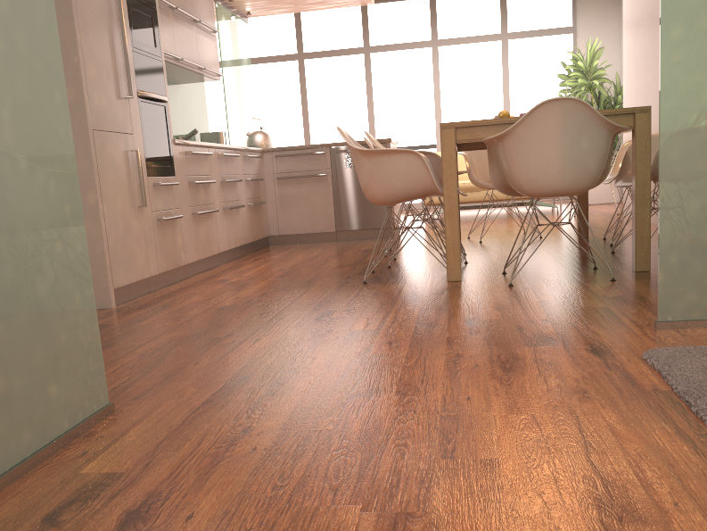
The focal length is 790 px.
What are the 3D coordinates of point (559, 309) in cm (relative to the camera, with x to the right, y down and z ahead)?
(82, 18, 315)

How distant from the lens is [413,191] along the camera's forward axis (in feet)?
14.0

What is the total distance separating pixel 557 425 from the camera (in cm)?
173

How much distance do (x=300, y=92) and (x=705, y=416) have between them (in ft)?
36.9

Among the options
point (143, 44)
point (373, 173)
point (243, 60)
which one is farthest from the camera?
point (243, 60)

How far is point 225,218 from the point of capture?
6133 millimetres

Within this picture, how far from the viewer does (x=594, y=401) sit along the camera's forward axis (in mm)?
1895

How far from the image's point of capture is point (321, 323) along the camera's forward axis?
3204 mm

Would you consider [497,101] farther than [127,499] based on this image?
Yes

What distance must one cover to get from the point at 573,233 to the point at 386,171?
2787mm

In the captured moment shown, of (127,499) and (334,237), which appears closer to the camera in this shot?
(127,499)

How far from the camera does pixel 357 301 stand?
373cm

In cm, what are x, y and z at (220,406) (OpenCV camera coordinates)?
(-36, 38, 207)

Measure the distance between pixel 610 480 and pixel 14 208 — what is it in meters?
1.34

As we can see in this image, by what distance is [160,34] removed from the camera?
5044mm

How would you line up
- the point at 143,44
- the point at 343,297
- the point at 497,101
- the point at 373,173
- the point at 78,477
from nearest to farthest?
the point at 78,477 < the point at 343,297 < the point at 373,173 < the point at 143,44 < the point at 497,101

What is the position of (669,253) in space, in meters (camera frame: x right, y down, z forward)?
(1.04, -0.04, 2.61)

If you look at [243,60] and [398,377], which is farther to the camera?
[243,60]

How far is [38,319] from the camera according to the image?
177cm

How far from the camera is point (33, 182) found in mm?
1803

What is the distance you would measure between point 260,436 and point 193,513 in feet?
1.38

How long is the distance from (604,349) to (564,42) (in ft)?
33.8

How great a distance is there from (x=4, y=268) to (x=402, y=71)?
11.0 meters
